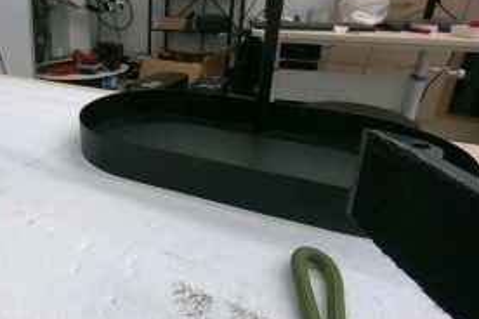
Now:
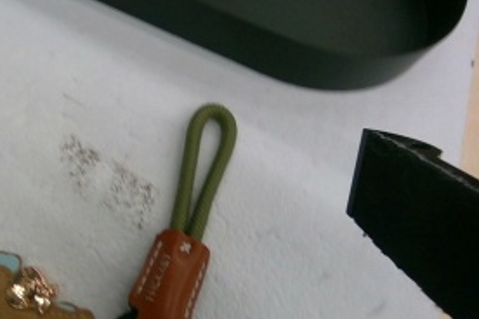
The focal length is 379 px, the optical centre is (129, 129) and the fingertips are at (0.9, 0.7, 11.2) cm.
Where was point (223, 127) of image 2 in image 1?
[323, 269]
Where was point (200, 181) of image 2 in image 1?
[324, 316]
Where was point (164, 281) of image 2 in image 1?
out of view
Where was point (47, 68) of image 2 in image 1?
[144, 234]
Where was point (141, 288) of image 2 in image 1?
out of view
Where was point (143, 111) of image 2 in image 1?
[241, 262]
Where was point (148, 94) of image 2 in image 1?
[240, 249]
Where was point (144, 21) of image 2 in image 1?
[218, 202]
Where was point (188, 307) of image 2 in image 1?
out of view
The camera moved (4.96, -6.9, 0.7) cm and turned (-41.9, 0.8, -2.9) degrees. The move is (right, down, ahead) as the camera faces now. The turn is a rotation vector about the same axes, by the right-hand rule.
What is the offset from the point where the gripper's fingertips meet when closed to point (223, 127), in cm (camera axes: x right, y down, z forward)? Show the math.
Match in image 1: (323, 269)
Lens distortion: small
Corrected for the turn = (323, 269) rotated by (41.9, -0.8, 2.9) degrees = (316, -11)
Disparity in y = -11 - 127 = -138 px
Pixels from centre = -11 - 129 = -140 px
Depth = (focal length · move down - pixels from centre · move ahead) / disparity = (379 · (-6.9) - (-140) · 0.7) / (-138) = (-2615.1 - (-98)) / (-138) = -2517.1 / (-138) = 18.2 cm
Right of the camera = (x - centre x) · depth / focal length = (223 - 129) · 18.2 / 379 = 4.5 cm
Down from the camera = (y - centre y) · depth / focal length = (127 - 129) · 18.2 / 379 = -0.1 cm
Offset = (right, down, depth) - fingertips = (4.5, -0.1, 18.2) - (0.9, 0.7, 11.2) = (3.6, -0.8, 7.0) cm
Would closing now pinch that exact spot? no
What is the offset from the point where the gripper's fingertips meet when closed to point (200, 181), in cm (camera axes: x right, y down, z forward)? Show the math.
Match in image 1: (324, 316)
Lens distortion: small
Corrected for the turn = (324, 316) rotated by (41.9, -0.8, 2.9) degrees = (301, 32)
Disparity in y = 32 - 181 = -149 px
Pixels from centre = 32 - 129 = -97 px
Depth = (focal length · move down - pixels from centre · move ahead) / disparity = (379 · (-6.9) - (-97) · 0.7) / (-149) = (-2615.1 - (-67.9)) / (-149) = -2547.2 / (-149) = 17.1 cm
Right of the camera = (x - centre x) · depth / focal length = (200 - 129) · 17.1 / 379 = 3.2 cm
Down from the camera = (y - centre y) · depth / focal length = (181 - 129) · 17.1 / 379 = 2.3 cm
Offset = (right, down, depth) - fingertips = (3.2, 2.3, 17.1) - (0.9, 0.7, 11.2) = (2.3, 1.6, 5.9) cm
Would closing now pinch that exact spot? no
